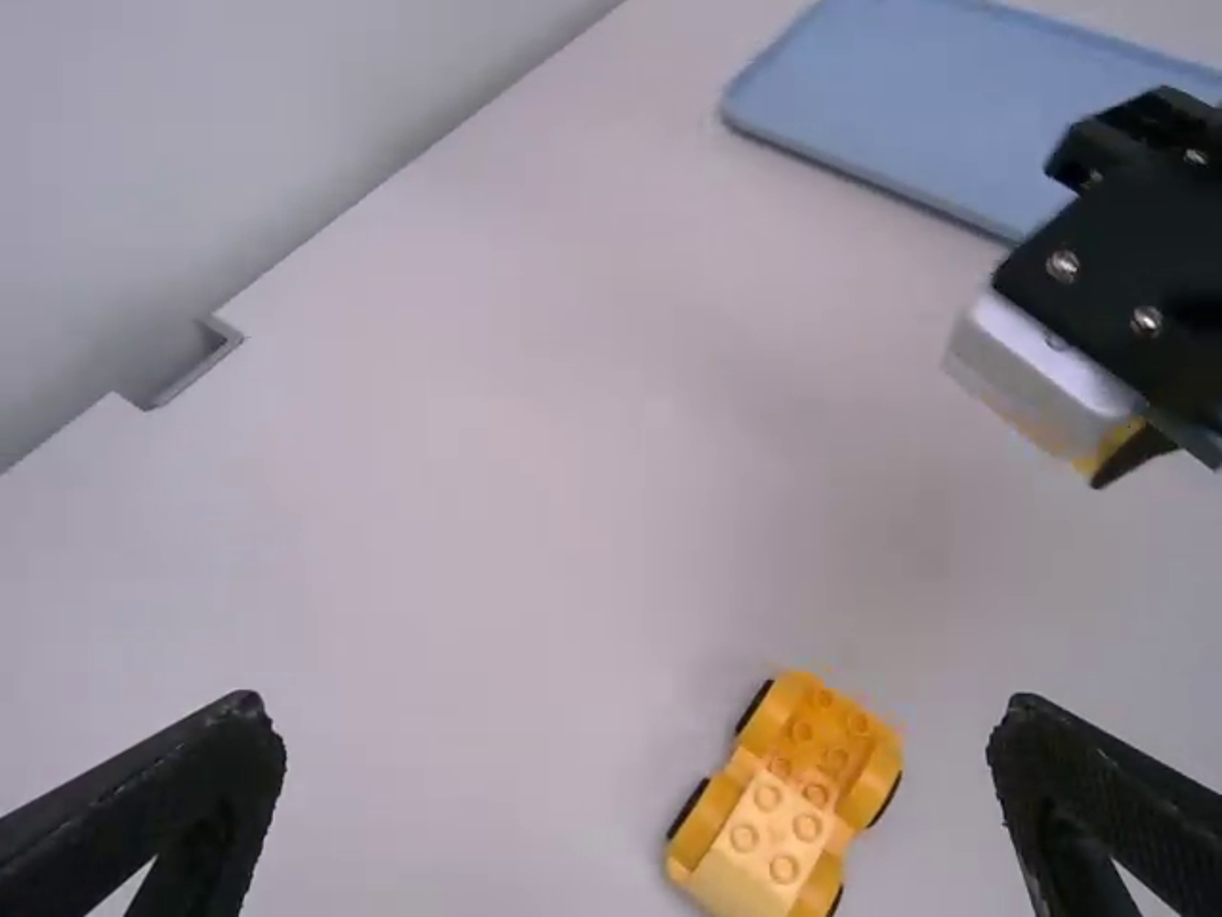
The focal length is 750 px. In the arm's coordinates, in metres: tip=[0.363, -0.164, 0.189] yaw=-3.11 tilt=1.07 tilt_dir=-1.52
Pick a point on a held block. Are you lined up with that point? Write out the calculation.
Held block: at (1051, 390)
Going straight down, the gripper lands at: (643, 901)
Error right in the picture ≈ 0.090 m
Error up in the picture ≈ 0.078 m
Picture right, in the arm's axes = (cos(yaw), sin(yaw)) = (cos(-3.11), sin(-3.11)) = (-1.000, -0.032)
Picture up, in the arm's axes = (-sin(yaw), cos(yaw)) = (0.032, -1.000)
Move = error right × picture right + error up × picture up = 0.090 × (-1.000, -0.032) + 0.078 × (0.032, -1.000) = (-0.088, -0.081) m
Goal = tip + move = (0.363, -0.164) + (-0.088, -0.081) = (0.275, -0.245) m
Distance to move = √((-0.088)² + (-0.081)²) = 0.120 m
Lined up (within 0.02 m)? 0.120 ≥ 0.02, so no
